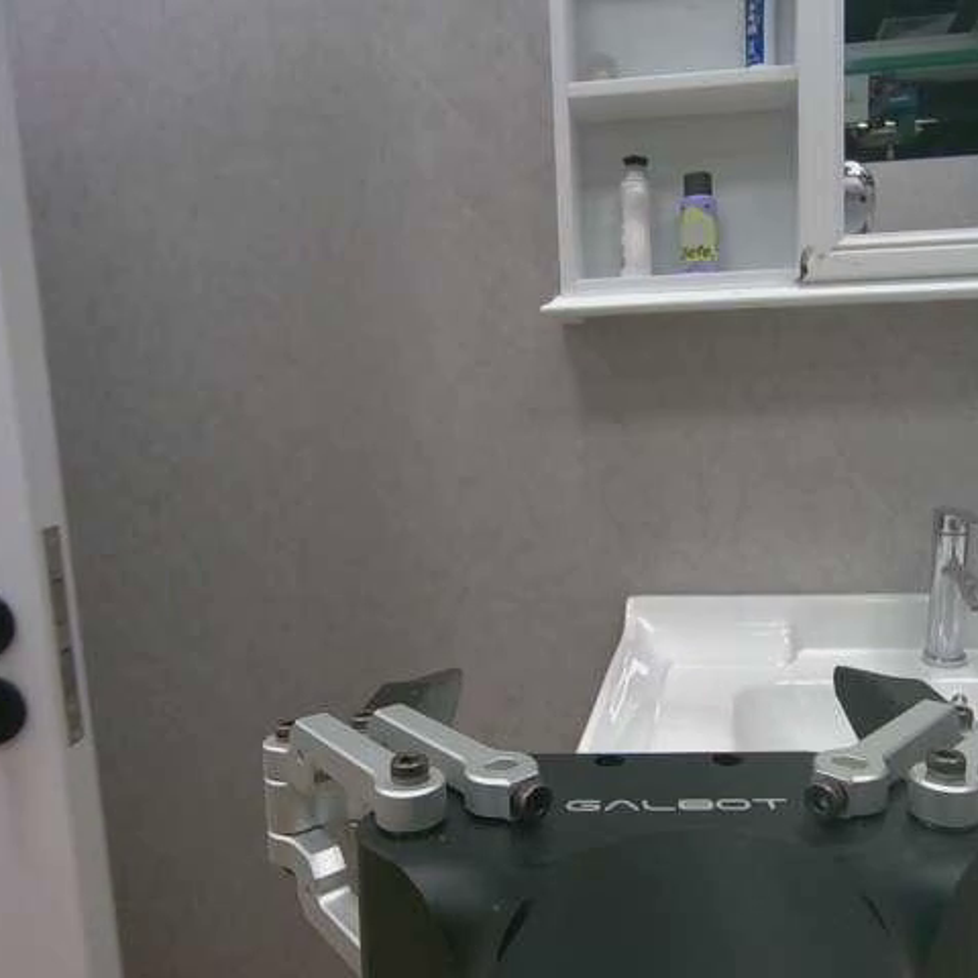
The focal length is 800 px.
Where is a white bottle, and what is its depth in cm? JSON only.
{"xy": [634, 192], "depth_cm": 95.8}
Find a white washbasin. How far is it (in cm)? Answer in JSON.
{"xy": [712, 673], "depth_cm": 97.1}
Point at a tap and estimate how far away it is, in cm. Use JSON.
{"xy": [960, 591], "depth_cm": 87.4}
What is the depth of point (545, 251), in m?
1.045
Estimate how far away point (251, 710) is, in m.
1.189
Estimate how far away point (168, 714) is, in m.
1.208
